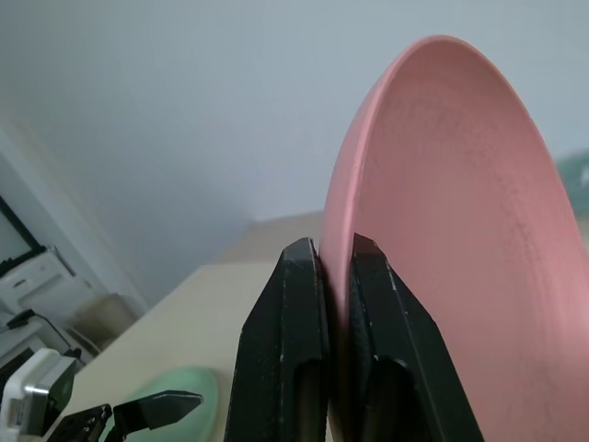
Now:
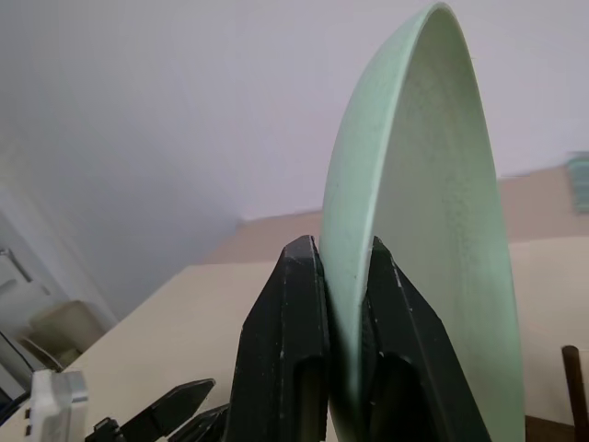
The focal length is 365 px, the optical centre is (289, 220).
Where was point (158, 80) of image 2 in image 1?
[175, 95]
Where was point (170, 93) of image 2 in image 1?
[186, 107]
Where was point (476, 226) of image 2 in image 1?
hidden
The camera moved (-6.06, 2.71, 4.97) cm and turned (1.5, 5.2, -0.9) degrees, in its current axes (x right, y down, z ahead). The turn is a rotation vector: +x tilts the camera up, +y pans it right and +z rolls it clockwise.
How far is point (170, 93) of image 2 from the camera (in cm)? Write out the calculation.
Same point in image 1: (186, 107)
Lens distortion: small
Corrected for the turn = (186, 107) rotated by (-1.5, -5.2, 0.9) degrees = (152, 112)
Parallax in y = 112 − 93 = 19 px
Pixels from centre = 112 − 220 = -108 px
Depth = (focal length × move down − pixels from centre × move ahead) ÷ parallax = (365 × 2.71 − (-108) × 4.97) ÷ 19 = (989.15 − (-536.76)) ÷ 19 = 1525.91 ÷ 19 = 80.3 cm
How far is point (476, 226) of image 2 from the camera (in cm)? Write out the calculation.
Same point in image 1: hidden, so can't triangulate
Depth ≈ 18.8 cm
